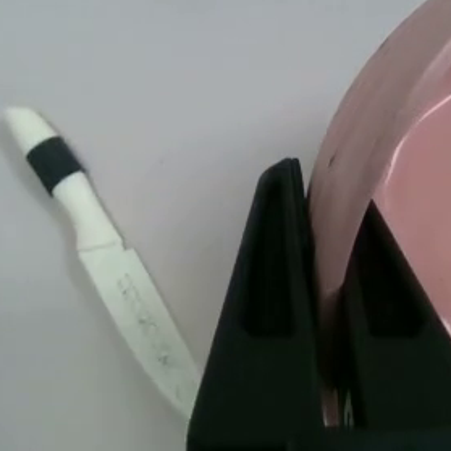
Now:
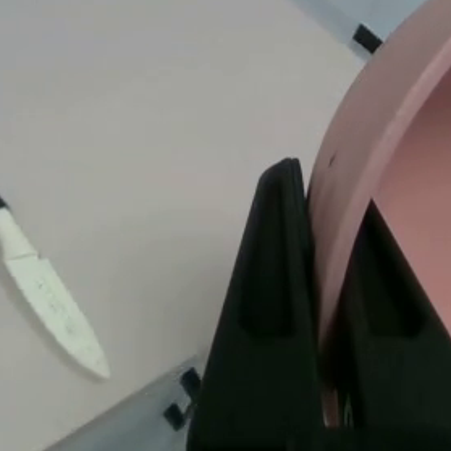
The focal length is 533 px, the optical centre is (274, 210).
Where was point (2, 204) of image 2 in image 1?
[76, 166]
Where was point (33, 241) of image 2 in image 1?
[116, 217]
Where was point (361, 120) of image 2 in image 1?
on the gripper
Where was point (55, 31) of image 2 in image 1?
out of view
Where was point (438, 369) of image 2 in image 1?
on the gripper
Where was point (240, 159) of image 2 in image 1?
hidden
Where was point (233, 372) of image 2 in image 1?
on the gripper
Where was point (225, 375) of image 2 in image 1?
on the gripper
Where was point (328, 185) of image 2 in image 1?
on the gripper
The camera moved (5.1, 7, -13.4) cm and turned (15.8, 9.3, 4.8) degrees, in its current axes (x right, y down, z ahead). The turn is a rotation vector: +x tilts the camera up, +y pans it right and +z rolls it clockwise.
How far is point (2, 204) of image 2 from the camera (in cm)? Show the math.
Same point in image 1: (76, 166)
Lens distortion: small
Corrected for the turn = (76, 166) rotated by (-15.8, -9.3, -4.8) degrees = (-32, 340)
Shift in y = 340 − 204 = 136 px
Pixels from centre = 340 − 210 = 130 px
Depth = (focal length × move down − pixels from centre × move ahead) / shift = (533 × 7 − 130 × (-13.4)) / 136 = (3731 − (-1742)) / 136 = 5473 / 136 = 40.2 cm
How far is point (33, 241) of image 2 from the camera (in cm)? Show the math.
Same point in image 1: (116, 217)
Lens distortion: small
Corrected for the turn = (116, 217) rotated by (-15.8, -9.3, -4.8) degrees = (13, 393)
Shift in y = 393 − 241 = 152 px
Pixels from centre = 393 − 210 = 183 px
Depth = (focal length × move down − pixels from centre × move ahead) / shift = (533 × 7 − 183 × (-13.4)) / 152 = (3731 − (-2452.2)) / 152 = 6183.2 / 152 = 40.7 cm
